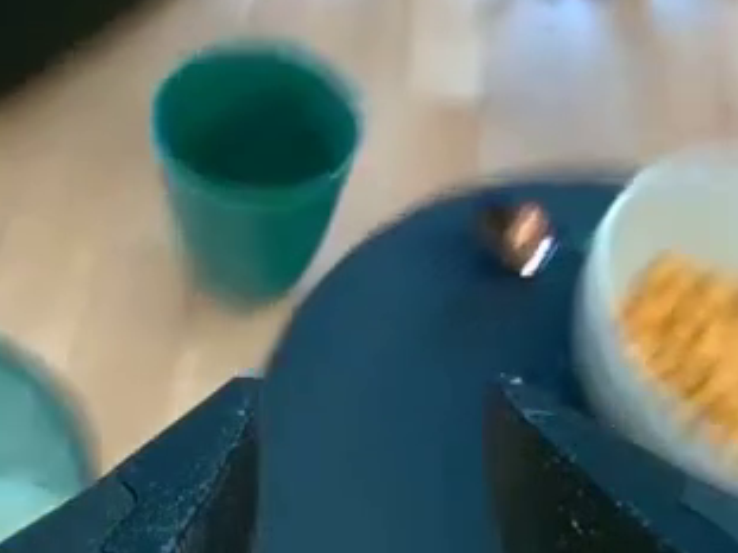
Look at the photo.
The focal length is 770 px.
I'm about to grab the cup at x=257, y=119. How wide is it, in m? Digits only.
0.075
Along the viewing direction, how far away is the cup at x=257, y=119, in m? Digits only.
0.330
